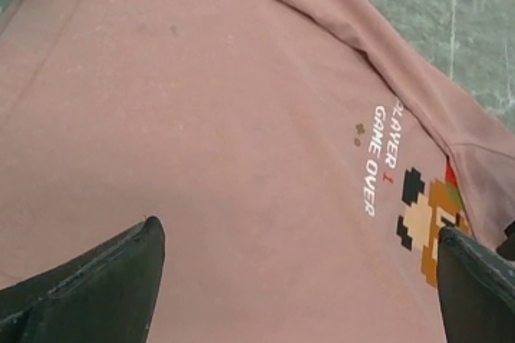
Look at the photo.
**Nudging the graphic at x=432, y=210 so it sits nearer the image's vertical centre line means moving it which way, left or right?**
left

**When the gripper slides sideways to push the graphic at x=432, y=210, which side of the gripper trails, left or right, from the camera's view?**
left

